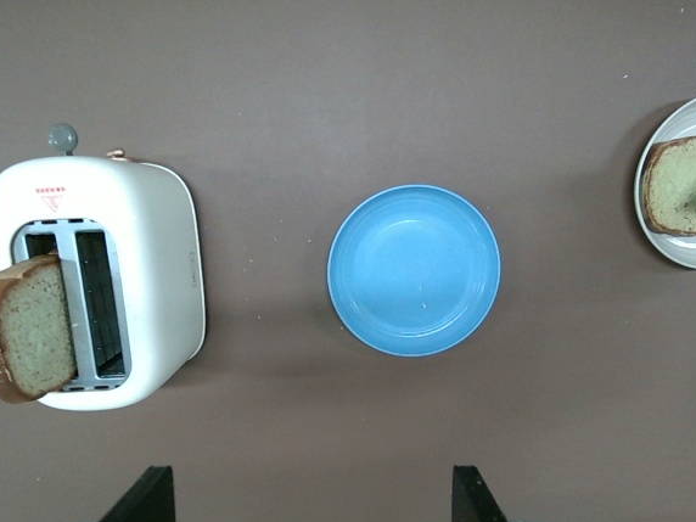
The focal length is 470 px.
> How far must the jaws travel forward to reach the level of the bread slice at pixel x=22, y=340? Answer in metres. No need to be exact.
Around 0.19 m.
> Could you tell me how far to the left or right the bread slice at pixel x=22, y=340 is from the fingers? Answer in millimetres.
Left by 233 mm.
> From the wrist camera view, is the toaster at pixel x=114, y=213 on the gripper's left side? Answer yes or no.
Yes.
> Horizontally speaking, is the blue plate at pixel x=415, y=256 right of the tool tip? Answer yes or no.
Yes.
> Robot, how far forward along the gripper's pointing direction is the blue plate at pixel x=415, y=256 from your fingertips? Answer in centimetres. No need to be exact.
Around 40 cm.
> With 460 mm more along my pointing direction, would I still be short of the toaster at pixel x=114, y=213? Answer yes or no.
No.
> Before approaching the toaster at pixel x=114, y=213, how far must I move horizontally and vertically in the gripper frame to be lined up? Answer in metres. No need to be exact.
Left by 0.18 m / up by 0.11 m.
